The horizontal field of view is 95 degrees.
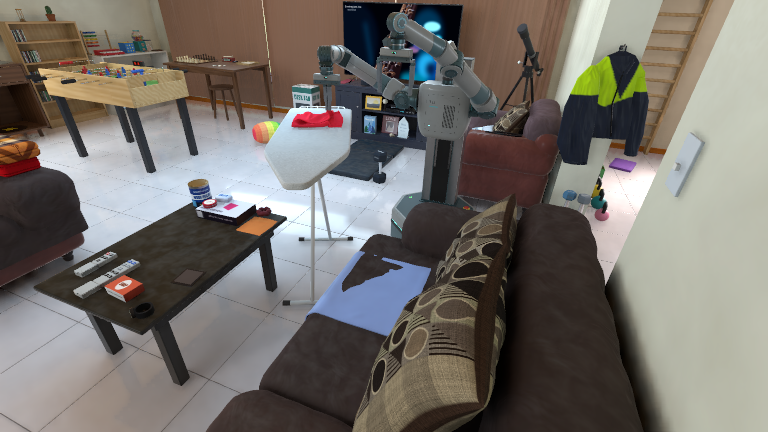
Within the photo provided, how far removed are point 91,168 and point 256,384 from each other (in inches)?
126.60

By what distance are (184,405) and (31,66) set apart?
16.932 feet

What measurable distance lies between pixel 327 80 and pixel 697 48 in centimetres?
432.3

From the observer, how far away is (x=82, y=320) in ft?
5.927

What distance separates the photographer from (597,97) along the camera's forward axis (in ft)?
7.013

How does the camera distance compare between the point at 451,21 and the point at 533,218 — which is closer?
the point at 533,218

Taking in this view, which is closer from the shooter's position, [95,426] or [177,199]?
[95,426]

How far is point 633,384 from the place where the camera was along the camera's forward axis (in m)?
0.752

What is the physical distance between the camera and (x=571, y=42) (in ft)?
11.751

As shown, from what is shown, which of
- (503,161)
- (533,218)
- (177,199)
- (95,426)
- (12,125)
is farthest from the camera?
(12,125)

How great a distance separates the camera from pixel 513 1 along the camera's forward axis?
3688mm

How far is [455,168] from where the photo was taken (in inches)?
90.65

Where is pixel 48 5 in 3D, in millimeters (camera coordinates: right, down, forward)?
(-4114, -2581, 4330)

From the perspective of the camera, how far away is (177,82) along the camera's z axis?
3374 millimetres

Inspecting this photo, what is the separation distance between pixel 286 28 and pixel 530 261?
4.931 metres

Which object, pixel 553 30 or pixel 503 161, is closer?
pixel 503 161

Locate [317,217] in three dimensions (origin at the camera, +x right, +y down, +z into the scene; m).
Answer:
(-0.522, 0.012, 2.771)

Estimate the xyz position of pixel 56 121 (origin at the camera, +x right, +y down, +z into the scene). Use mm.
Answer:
(-4153, -1198, 4479)

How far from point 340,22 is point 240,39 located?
5.221 feet

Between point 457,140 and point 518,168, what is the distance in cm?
69.9

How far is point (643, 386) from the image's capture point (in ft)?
2.327

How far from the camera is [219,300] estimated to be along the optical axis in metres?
1.960

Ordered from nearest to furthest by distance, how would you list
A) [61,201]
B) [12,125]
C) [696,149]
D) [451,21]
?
[696,149] < [61,201] < [451,21] < [12,125]
